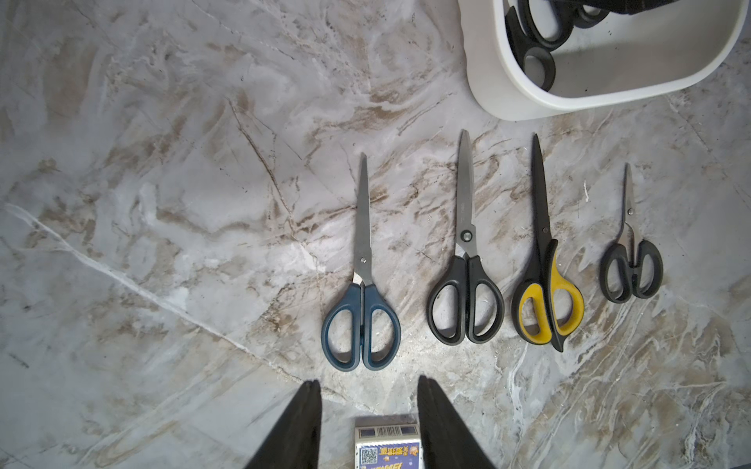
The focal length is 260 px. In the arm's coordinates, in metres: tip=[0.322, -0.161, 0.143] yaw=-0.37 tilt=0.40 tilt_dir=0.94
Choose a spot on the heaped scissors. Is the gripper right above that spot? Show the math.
Heaped scissors: at (361, 300)
Going straight down, the gripper lands at: (355, 294)
Error right in the picture ≈ 0.005 m
Error up in the picture ≈ -0.005 m
Picture right, in the arm's axes = (cos(yaw), sin(yaw)) = (cos(-0.37), sin(-0.37)) = (0.932, -0.362)
Picture up, in the arm's axes = (-sin(yaw), cos(yaw)) = (0.362, 0.932)
Move = error right × picture right + error up × picture up = 0.005 × (0.932, -0.362) + (-0.005) × (0.362, 0.932) = (0.003, -0.006) m
Goal = tip + move = (0.322, -0.161) + (0.003, -0.006) = (0.325, -0.167) m
Distance to move = √(0.003² + (-0.006)²) = 0.007 m
Lined up (within 0.02 m)? 0.007 < 0.02, so yes
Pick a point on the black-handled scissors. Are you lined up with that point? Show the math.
Black-handled scissors: at (642, 248)
Going straight down, the gripper lands at: (355, 294)
Error right in the picture ≈ 0.258 m
Error up in the picture ≈ 0.034 m
Picture right, in the arm's axes = (cos(yaw), sin(yaw)) = (cos(-0.37), sin(-0.37)) = (0.932, -0.362)
Picture up, in the arm's axes = (-sin(yaw), cos(yaw)) = (0.362, 0.932)
Move = error right × picture right + error up × picture up = 0.258 × (0.932, -0.362) + 0.034 × (0.362, 0.932) = (0.253, -0.062) m
Goal = tip + move = (0.322, -0.161) + (0.253, -0.062) = (0.575, -0.223) m
Distance to move = √(0.253² + (-0.062)²) = 0.260 m
Lined up (within 0.02 m)? 0.260 ≥ 0.02, so no
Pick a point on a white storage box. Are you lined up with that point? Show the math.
White storage box: at (640, 56)
Going straight down, the gripper lands at: (355, 294)
Error right in the picture ≈ 0.238 m
Error up in the picture ≈ 0.185 m
Picture right, in the arm's axes = (cos(yaw), sin(yaw)) = (cos(-0.37), sin(-0.37)) = (0.932, -0.362)
Picture up, in the arm's axes = (-sin(yaw), cos(yaw)) = (0.362, 0.932)
Move = error right × picture right + error up × picture up = 0.238 × (0.932, -0.362) + 0.185 × (0.362, 0.932) = (0.289, 0.086) m
Goal = tip + move = (0.322, -0.161) + (0.289, 0.086) = (0.611, -0.075) m
Distance to move = √(0.289² + 0.086²) = 0.302 m
Lined up (within 0.02 m)? 0.302 ≥ 0.02, so no
